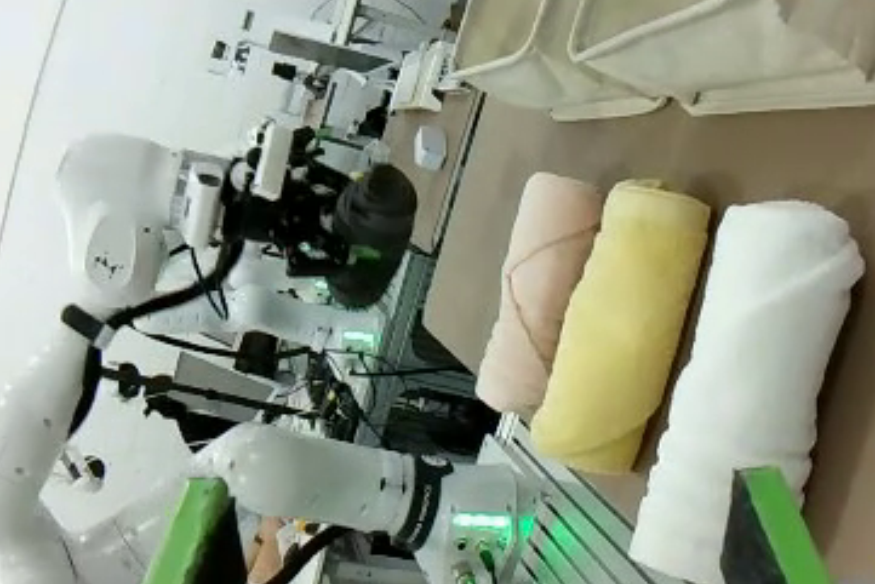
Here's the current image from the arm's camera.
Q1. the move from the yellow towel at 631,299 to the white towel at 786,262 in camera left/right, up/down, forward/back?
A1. right: 5.7 centimeters; up: 2.6 centimeters; back: 17.3 centimeters

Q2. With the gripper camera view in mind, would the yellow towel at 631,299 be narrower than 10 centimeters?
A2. yes

